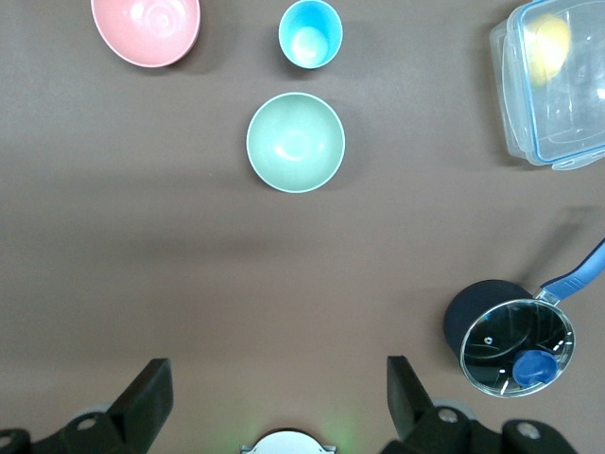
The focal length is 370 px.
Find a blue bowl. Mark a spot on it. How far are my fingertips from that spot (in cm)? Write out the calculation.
Where the fingertips would meet: pixel (280, 361), depth ~ 16.4 cm
Blue bowl: pixel (309, 26), depth ~ 50.3 cm
Forward = object depth - fingertip depth = 50.3 - 16.4 = 33.9 cm
Right of the fingertips ~ 1.7 cm
Down from the fingertips ~ -34.0 cm
Distance = sqrt(forward**2 + right**2 + down**2) = sqrt(33.9**2 + 1.7**2 + (-34.0)**2) = 48.0 cm
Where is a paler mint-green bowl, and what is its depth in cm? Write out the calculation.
Position in the image: (295, 141)
Edges: (295, 93), (295, 192)
Size in the image = 192 - 93 = 99 px
Physical size ~ 13.5 cm
Depth = focal length * physical size / size in the image = 370 * 13.5 / 99 = 50.5 cm
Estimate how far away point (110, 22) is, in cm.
47.2
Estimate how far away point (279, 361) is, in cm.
65.4
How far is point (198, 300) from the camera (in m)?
0.621
